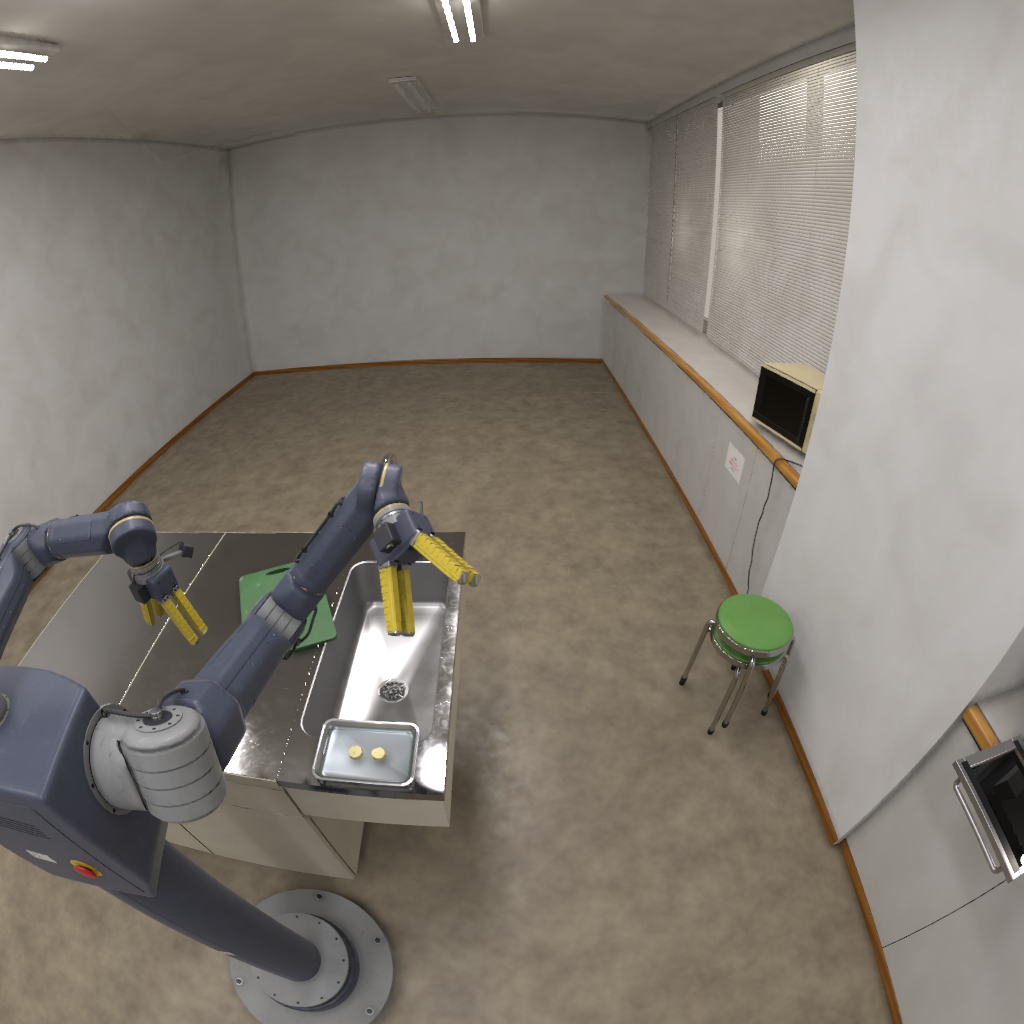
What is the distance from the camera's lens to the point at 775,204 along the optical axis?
8.111ft

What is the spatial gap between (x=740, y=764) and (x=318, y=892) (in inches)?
63.22

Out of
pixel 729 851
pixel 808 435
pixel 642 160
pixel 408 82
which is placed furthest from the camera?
pixel 642 160

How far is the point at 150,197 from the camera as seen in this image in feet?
10.976

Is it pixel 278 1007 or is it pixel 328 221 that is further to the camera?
pixel 328 221

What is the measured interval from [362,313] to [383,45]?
366.9 cm

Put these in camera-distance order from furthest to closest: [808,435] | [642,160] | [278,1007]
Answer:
[642,160], [808,435], [278,1007]

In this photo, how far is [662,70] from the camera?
2.654m

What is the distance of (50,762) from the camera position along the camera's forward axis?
0.337 m

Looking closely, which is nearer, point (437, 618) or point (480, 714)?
point (437, 618)

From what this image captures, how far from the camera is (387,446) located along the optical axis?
4107 millimetres

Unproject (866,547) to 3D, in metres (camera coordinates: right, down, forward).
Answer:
(1.162, 0.116, 1.422)

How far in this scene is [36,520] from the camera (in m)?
2.529

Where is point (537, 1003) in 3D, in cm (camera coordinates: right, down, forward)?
(7.5, 144.0, 103.2)

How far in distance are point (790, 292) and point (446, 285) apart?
13.461 feet

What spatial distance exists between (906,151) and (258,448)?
15.367 ft

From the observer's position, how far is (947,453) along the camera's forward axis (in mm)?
1037

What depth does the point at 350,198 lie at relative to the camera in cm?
494.3

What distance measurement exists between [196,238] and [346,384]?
244.4 cm

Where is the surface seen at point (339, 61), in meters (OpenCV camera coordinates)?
(-1.145, -2.991, 2.384)

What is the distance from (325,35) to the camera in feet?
6.232

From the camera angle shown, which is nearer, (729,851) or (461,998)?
(461,998)

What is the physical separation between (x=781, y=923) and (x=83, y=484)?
4867mm
